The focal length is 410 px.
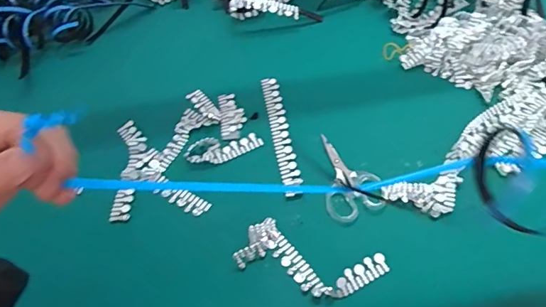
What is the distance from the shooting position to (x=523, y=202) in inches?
16.37

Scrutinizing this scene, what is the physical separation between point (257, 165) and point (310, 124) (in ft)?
0.289

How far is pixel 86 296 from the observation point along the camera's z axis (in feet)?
1.468

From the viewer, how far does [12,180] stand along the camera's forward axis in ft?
0.773

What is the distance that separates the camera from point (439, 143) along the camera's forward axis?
48.6 cm

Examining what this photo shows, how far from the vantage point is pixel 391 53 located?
56.5 cm

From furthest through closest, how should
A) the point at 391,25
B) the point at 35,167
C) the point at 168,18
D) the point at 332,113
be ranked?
the point at 168,18 > the point at 391,25 > the point at 332,113 > the point at 35,167

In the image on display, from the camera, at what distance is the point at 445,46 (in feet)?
1.774

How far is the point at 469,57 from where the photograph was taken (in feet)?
1.691

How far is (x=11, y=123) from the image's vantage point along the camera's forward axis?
0.789 feet

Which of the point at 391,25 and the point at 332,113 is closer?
the point at 332,113

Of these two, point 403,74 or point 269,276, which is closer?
point 269,276

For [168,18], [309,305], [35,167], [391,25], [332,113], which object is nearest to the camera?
[35,167]

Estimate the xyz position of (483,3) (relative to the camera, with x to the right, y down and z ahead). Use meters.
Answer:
(0.321, -0.228, 0.600)

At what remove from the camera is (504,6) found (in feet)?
1.826

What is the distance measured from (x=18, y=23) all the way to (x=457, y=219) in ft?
2.208

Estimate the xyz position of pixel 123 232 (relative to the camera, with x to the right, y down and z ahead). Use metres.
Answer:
(-0.163, 0.087, 0.476)

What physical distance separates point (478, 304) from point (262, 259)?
8.48 inches

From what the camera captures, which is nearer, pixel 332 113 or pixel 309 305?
pixel 309 305

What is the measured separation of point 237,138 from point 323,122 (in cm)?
11.1

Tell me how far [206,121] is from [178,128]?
0.120 ft

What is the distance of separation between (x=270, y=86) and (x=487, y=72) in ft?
0.926

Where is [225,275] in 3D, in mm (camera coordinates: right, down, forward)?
(-48, 125, 434)
